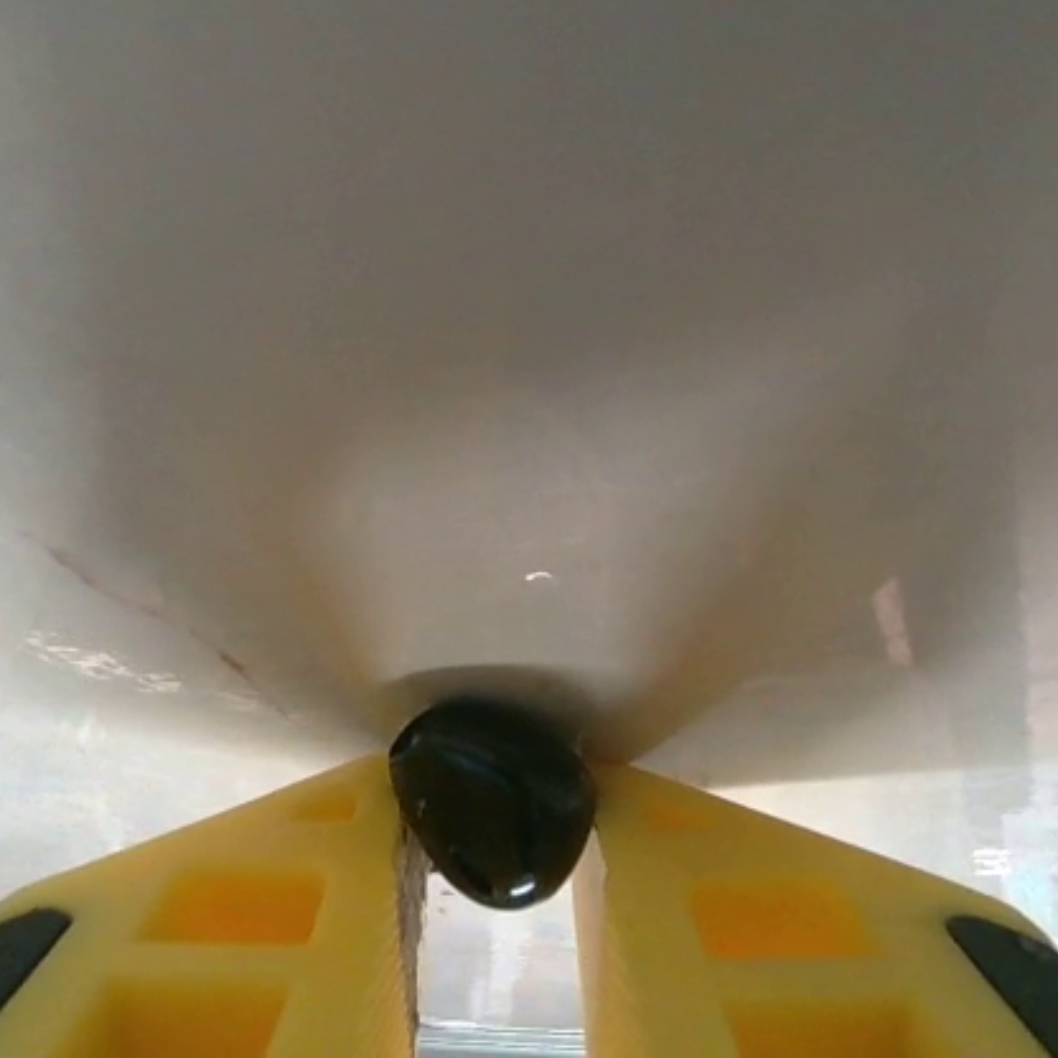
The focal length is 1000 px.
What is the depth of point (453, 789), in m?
0.074
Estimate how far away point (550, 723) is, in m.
0.079
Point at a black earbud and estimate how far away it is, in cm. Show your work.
Location: (492, 792)
Edges: (435, 702), (560, 884)
Apparent span = √((560 − 435)² + (884 − 702)²) = 221 px
True span ≈ 1.7 cm
Depth = focal length × true span ÷ apparent span = 1000 × 1.7 ÷ 221 = 7.7 cm
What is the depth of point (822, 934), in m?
0.065
